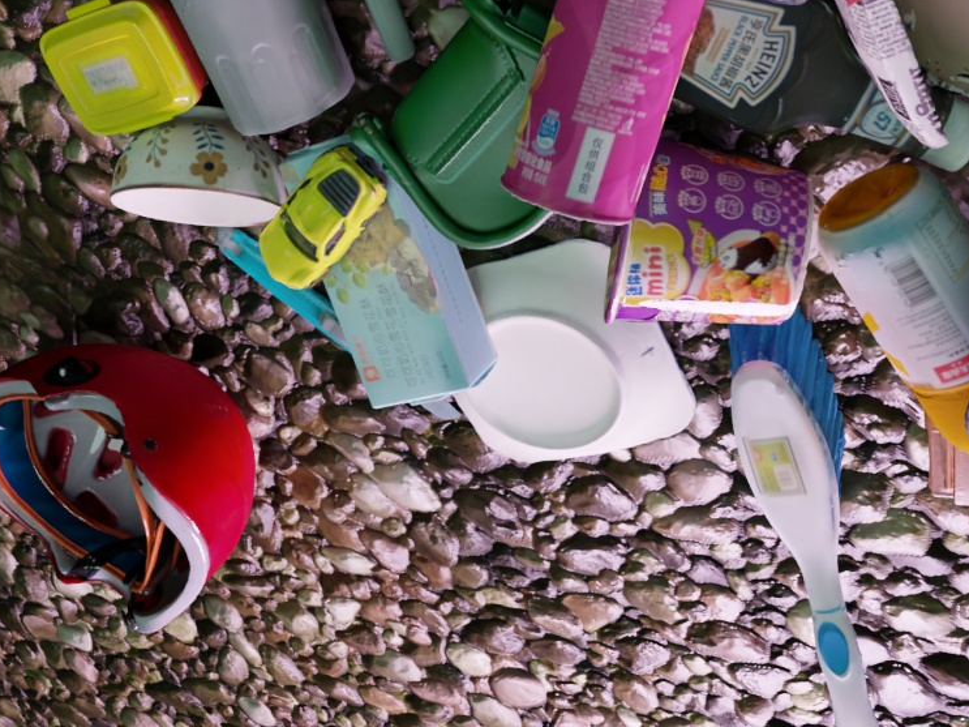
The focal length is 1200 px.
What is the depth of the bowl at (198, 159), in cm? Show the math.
Endpoints: (111, 182), (284, 182)
Physical size ~ 11.1 cm
Size in the image = 284 - 111 = 173 px
Depth = focal length * physical size / size in the image = 1200 * 11.1 / 173 = 77.0 cm
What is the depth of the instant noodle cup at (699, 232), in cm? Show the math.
Endpoints: (612, 245), (816, 245)
Physical size ~ 11.2 cm
Size in the image = 816 - 612 = 204 px
Depth = focal length * physical size / size in the image = 1200 * 11.2 / 204 = 65.9 cm
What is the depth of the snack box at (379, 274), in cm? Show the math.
Endpoints: (339, 141), (429, 403)
Physical size ~ 17.4 cm
Size in the image = sqrt((429 - 339)**2 + (403 - 141)**2) = 277 px
Depth = focal length * physical size / size in the image = 1200 * 17.4 / 277 = 75.4 cm
